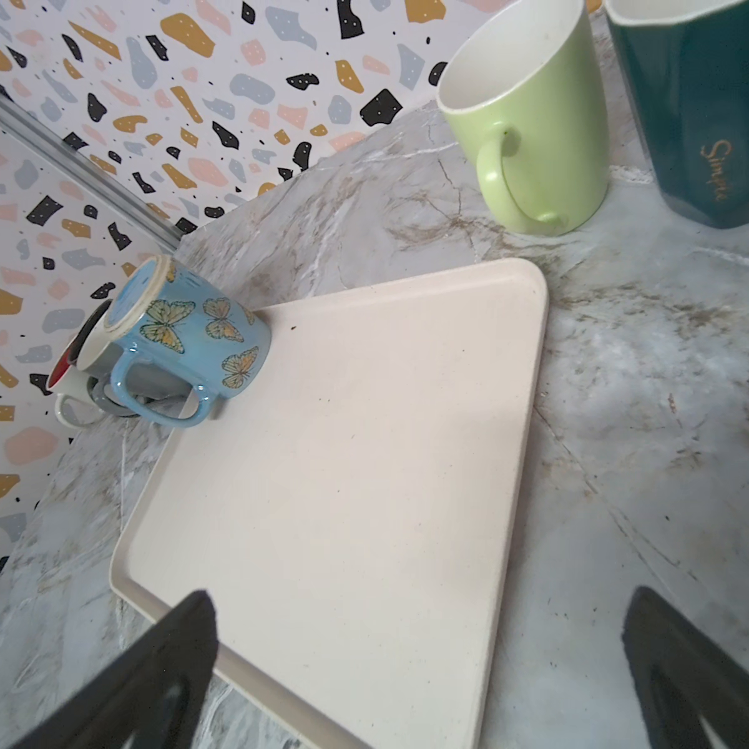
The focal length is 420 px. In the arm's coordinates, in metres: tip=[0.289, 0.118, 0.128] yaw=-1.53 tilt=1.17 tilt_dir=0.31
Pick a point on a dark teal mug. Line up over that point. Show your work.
Dark teal mug: at (739, 73)
Where the gripper would land: (572, 654)
Error right in the picture ≈ 0.117 m
Error up in the picture ≈ 0.149 m
Picture right, in the arm's axes = (cos(yaw), sin(yaw)) = (cos(-1.53), sin(-1.53)) = (0.041, -0.999)
Picture up, in the arm's axes = (-sin(yaw), cos(yaw)) = (0.999, 0.041)
Move = error right * picture right + error up * picture up = 0.117 * (0.041, -0.999) + 0.149 * (0.999, 0.041) = (0.154, -0.111) m
New position = tip + move = (0.289, 0.118) + (0.154, -0.111) = (0.443, 0.007) m
Length of the move = sqrt(0.154^2 + (-0.111)^2) = 0.190 m
Already lined up (within 0.02 m)? 0.190 >= 0.02, so no
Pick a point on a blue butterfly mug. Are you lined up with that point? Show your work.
Blue butterfly mug: at (178, 329)
Where the gripper would land: (572, 654)
Error right in the picture ≈ -0.260 m
Error up in the picture ≈ 0.220 m
Picture right, in the arm's axes = (cos(yaw), sin(yaw)) = (cos(-1.53), sin(-1.53)) = (0.041, -0.999)
Picture up, in the arm's axes = (-sin(yaw), cos(yaw)) = (0.999, 0.041)
Move = error right * picture right + error up * picture up = -0.260 * (0.041, -0.999) + 0.220 * (0.999, 0.041) = (0.209, 0.269) m
New position = tip + move = (0.289, 0.118) + (0.209, 0.269) = (0.498, 0.387) m
Length of the move = sqrt(0.209^2 + 0.269^2) = 0.341 m
Lined up (within 0.02 m)? 0.341 >= 0.02, so no
